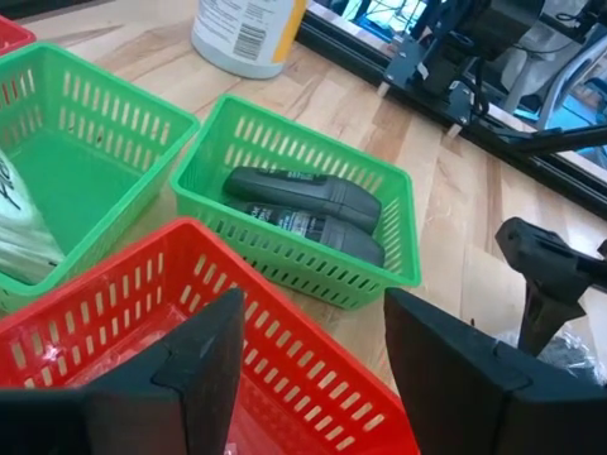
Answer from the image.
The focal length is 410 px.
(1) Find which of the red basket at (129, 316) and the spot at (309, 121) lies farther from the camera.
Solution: spot at (309, 121)
